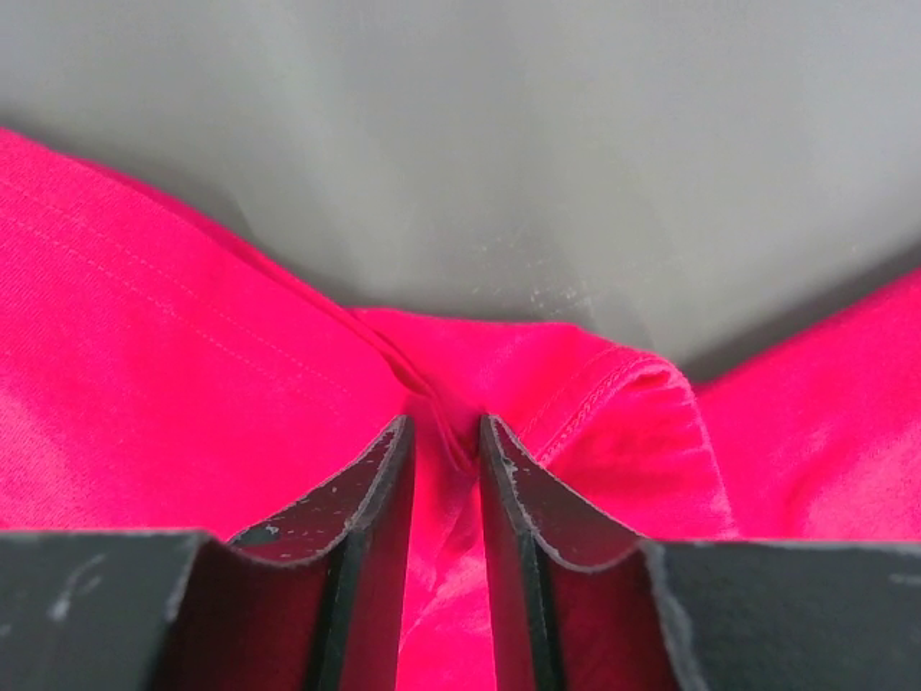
[request] In this image, how far are the gripper's fingertips from the cloth seen at (187, 387)?
[reply] 6.6 cm
